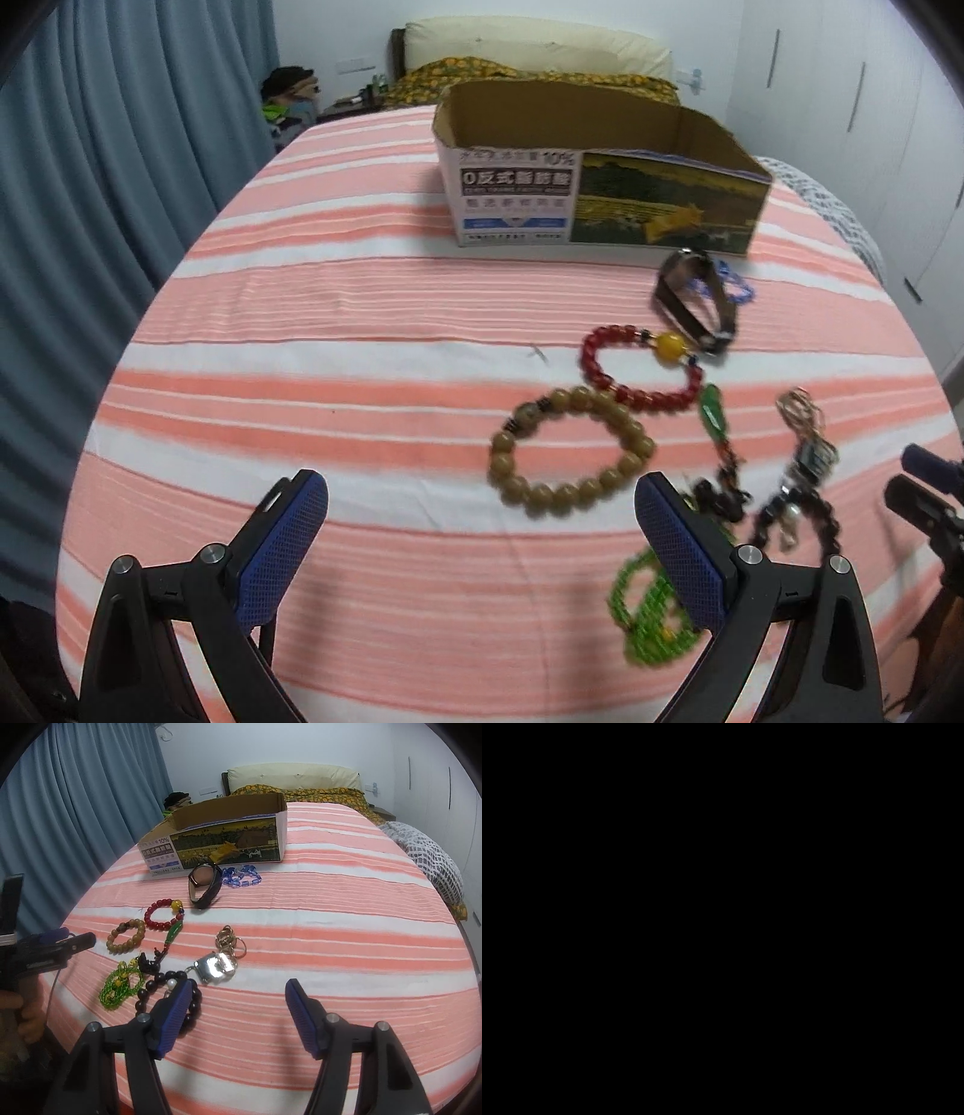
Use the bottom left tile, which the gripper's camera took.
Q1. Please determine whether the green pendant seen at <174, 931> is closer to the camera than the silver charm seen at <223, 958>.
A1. no

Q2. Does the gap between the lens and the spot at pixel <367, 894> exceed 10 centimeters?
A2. yes

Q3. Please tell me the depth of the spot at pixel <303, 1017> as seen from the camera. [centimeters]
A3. 8.1 centimeters

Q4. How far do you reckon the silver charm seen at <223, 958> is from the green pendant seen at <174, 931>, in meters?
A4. 0.078 meters

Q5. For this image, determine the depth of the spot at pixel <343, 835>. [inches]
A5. 12.4 inches

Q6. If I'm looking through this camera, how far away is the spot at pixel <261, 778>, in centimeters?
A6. 151.1 centimeters

